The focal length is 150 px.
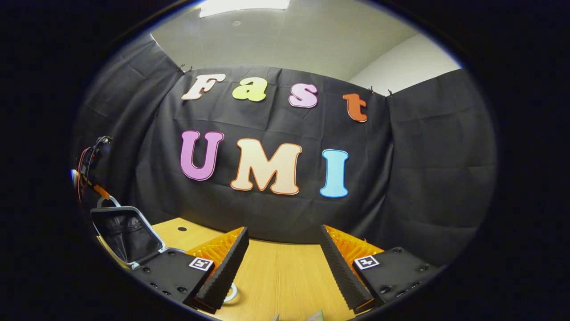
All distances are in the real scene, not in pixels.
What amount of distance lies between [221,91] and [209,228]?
100.2 centimetres

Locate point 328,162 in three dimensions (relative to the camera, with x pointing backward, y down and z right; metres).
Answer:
(-0.804, -0.011, 0.254)

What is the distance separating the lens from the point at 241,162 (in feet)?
2.39

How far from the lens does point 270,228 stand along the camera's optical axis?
711 mm

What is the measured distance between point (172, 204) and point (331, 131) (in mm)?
1134

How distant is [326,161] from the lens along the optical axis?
0.81m

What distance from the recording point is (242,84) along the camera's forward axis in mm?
828

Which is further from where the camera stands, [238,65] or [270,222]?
[238,65]

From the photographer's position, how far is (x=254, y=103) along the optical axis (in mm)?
804

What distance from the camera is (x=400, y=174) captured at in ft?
2.51

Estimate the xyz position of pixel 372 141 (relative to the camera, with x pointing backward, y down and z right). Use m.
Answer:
(-0.864, -0.182, 0.618)

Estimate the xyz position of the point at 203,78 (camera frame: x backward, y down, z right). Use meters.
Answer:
(-0.794, -0.773, -0.644)

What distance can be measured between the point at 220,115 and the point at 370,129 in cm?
102.7

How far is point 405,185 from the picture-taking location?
0.70m

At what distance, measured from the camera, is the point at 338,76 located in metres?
2.05

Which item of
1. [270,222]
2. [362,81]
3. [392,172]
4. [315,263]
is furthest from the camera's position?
[362,81]

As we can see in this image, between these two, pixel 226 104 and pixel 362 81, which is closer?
pixel 226 104

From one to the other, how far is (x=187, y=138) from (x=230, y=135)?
278mm

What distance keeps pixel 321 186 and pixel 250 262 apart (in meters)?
0.58

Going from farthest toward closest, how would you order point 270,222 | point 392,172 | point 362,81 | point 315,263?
point 362,81 → point 392,172 → point 270,222 → point 315,263

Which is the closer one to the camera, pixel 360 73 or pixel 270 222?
pixel 270 222

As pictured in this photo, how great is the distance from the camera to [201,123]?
72.3 cm

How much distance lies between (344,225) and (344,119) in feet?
2.60
